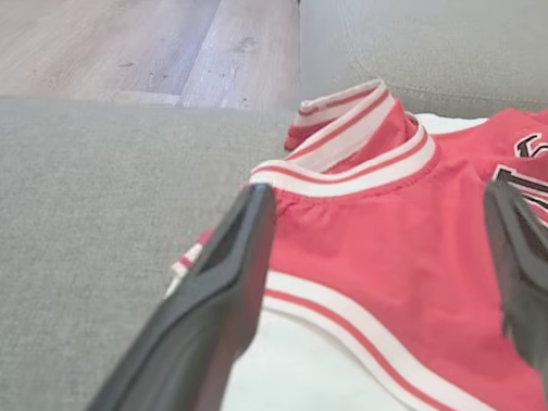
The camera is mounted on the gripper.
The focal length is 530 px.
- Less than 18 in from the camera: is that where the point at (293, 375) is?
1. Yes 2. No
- 1
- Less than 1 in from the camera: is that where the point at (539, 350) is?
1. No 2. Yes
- 1
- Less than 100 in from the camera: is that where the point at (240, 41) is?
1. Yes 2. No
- 1
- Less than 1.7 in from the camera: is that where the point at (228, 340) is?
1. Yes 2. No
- 2
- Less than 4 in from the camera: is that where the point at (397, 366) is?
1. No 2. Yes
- 1
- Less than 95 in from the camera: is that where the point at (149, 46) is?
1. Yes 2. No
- 1
